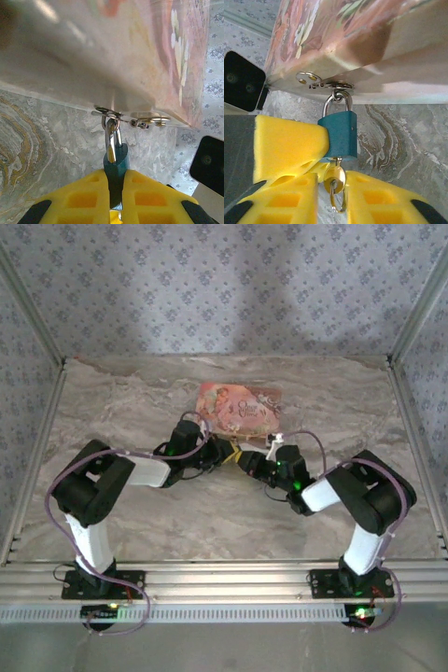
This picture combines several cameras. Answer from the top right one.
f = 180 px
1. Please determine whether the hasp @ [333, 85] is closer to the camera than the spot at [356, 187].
No.
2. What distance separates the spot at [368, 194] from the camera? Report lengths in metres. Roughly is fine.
~0.07 m.
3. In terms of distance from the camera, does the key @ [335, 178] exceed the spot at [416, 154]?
No.
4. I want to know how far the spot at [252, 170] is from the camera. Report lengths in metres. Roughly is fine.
~0.08 m.
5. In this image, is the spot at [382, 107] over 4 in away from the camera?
Yes.
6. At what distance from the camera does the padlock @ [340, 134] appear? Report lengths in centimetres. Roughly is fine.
~9 cm.
